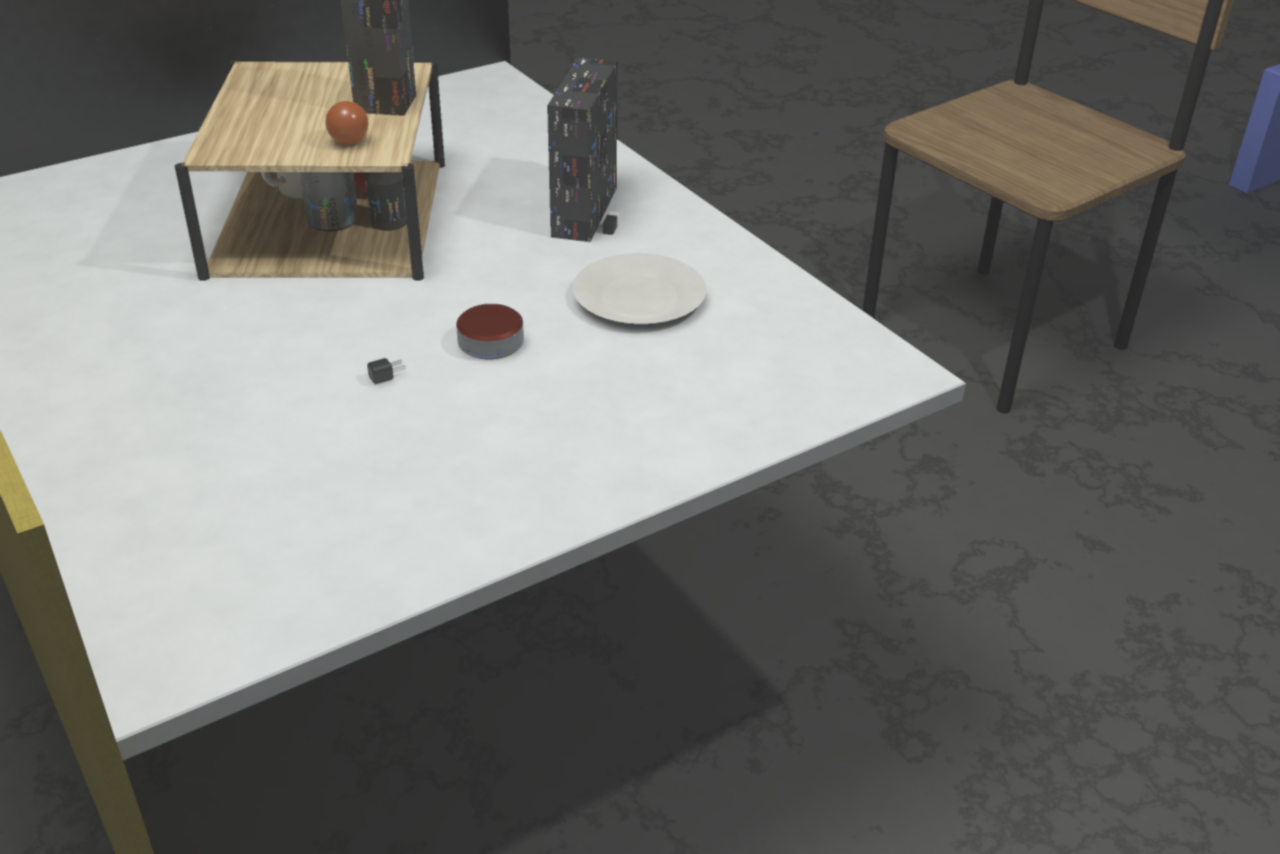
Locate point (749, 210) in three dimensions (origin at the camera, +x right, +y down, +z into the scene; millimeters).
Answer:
(270, -534, 3349)

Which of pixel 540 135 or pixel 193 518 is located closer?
pixel 193 518

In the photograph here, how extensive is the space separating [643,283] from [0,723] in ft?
3.840

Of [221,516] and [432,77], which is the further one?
[432,77]

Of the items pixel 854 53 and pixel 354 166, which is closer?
pixel 354 166

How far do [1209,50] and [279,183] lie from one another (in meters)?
1.679

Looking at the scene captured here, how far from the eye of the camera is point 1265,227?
3.324 metres

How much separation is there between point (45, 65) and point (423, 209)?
611mm

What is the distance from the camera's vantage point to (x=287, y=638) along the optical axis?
1327 mm

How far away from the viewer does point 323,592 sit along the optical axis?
4.523 ft

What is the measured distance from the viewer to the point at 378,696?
6.858 feet

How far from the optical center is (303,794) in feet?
6.375

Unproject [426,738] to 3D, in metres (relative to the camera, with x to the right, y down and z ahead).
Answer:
(-0.319, 0.465, 2.027)

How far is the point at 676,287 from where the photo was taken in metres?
1.848

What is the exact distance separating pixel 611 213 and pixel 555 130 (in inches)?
6.97

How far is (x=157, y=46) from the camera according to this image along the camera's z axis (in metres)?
2.109

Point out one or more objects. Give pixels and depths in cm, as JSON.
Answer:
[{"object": "plate", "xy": [639, 288], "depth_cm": 184.7}, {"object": "can", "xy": [490, 331], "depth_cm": 170.1}]

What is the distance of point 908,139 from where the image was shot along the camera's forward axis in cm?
262.8
